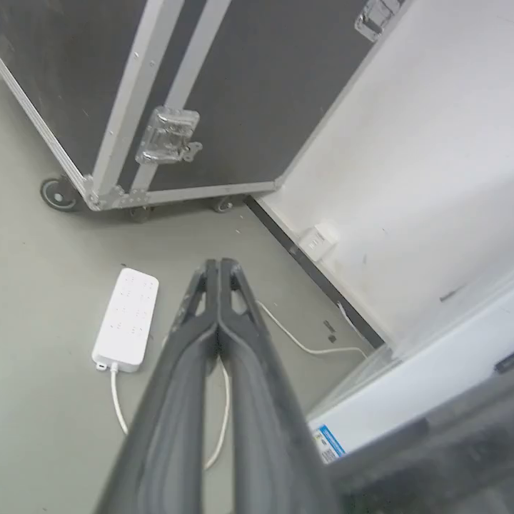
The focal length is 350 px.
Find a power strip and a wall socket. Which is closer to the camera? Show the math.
Power strip: pixel (118, 352), depth ~ 66.8 cm
Wall socket: pixel (318, 241), depth ~ 116.3 cm
Comparison: 66.8 < 116.3
Closer: power strip
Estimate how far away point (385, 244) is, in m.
1.032
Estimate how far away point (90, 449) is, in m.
0.561
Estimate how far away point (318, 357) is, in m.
0.940
